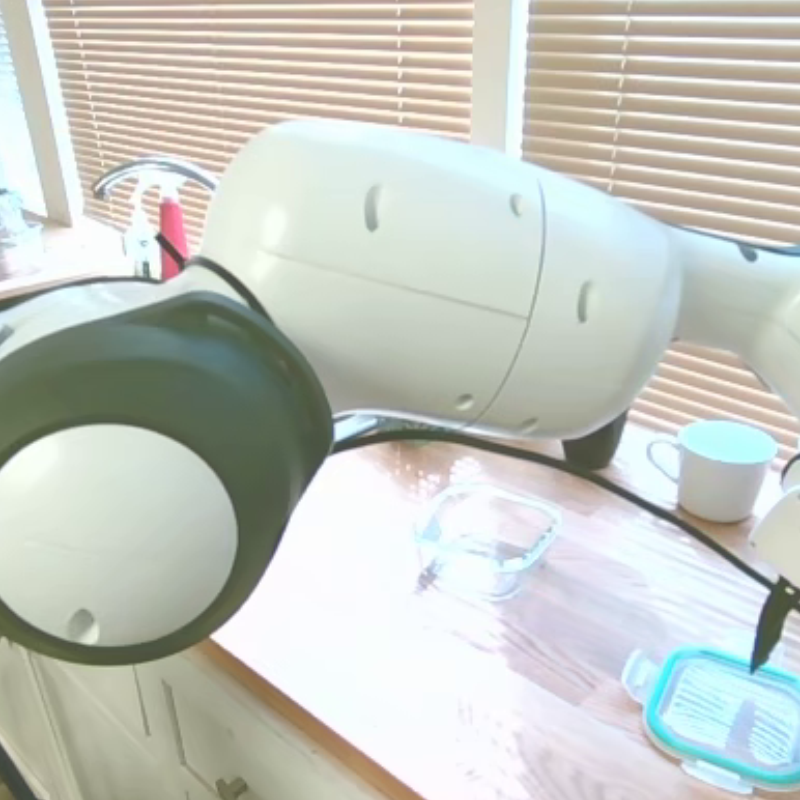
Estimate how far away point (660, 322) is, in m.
0.301
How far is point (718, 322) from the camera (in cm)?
44.7
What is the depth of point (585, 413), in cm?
31.0
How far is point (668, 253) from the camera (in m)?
0.305
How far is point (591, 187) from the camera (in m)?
0.301
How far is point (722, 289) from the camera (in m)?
0.431
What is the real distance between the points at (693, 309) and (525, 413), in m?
0.181
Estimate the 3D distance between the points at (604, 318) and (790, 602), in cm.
38.8
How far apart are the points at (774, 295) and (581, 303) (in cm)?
22.3
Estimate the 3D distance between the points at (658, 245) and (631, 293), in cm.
2.9
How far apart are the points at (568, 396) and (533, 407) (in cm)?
1.4
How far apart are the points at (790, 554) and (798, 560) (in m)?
0.007
